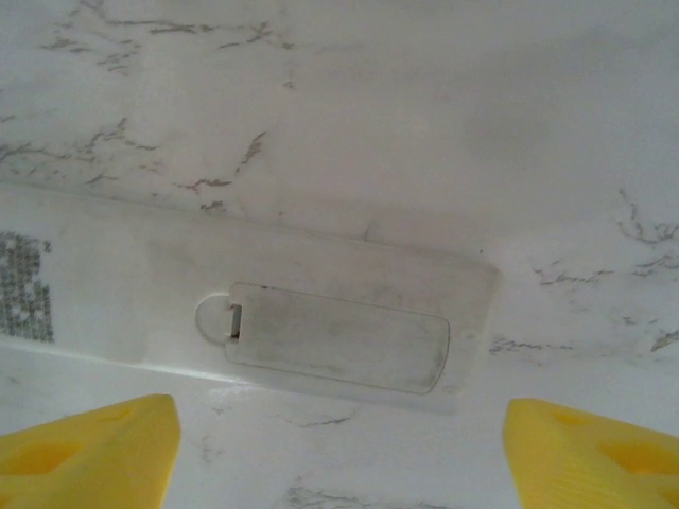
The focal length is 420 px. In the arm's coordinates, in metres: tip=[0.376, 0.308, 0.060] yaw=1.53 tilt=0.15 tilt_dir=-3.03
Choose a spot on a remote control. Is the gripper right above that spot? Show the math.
Remote control: at (318, 318)
Going straight down, the gripper lands at: (344, 361)
Gap right in the picture ≈ -0.008 m
Gap up in the picture ≈ 0.013 m
Picture right, in the arm's axes = (cos(yaw), sin(yaw)) = (cos(1.53), sin(1.53)) = (0.041, 0.999)
Picture up, in the arm's axes = (-sin(yaw), cos(yaw)) = (-0.999, 0.041)
Move = gap right · picture right + gap up · picture up = -0.008 · (0.041, 0.999) + 0.013 · (-0.999, 0.041) = (-0.013, -0.007) m
Goal = tip + move = (0.376, 0.308) + (-0.013, -0.007) = (0.363, 0.301) m
Length of the move = √((-0.013)² + (-0.007)²) = 0.015 m
Lined up (within 0.02 m)? 0.015 < 0.02, so yes
